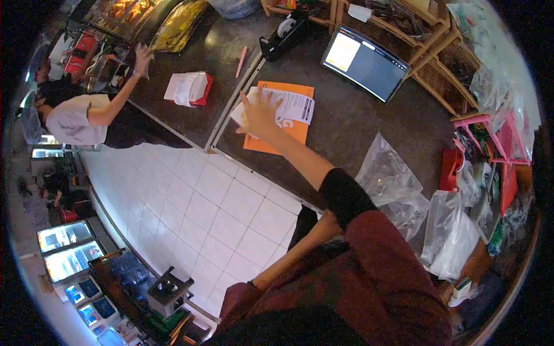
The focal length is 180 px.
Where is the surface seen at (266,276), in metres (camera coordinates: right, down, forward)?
(-0.024, 0.241, 0.352)

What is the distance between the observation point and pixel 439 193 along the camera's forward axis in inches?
17.47

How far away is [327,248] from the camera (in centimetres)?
31.7

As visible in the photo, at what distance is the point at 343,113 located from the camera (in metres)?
0.503

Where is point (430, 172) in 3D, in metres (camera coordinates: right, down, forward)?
(0.544, 0.004, 0.449)

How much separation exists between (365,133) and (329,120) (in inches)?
4.76

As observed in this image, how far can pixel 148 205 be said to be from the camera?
169.1 cm

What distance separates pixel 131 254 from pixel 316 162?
303.2cm

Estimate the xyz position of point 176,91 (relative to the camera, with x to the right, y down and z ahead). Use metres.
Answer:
(-0.359, -0.283, 0.516)

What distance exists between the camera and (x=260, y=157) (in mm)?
540

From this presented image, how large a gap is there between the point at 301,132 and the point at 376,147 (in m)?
0.235

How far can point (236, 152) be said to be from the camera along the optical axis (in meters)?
0.559

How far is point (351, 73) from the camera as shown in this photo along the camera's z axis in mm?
461

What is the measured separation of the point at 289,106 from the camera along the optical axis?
0.481 meters

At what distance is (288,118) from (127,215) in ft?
8.750

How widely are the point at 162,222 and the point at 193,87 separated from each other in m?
1.764

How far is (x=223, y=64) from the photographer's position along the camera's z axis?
0.560 metres

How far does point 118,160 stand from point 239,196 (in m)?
1.875
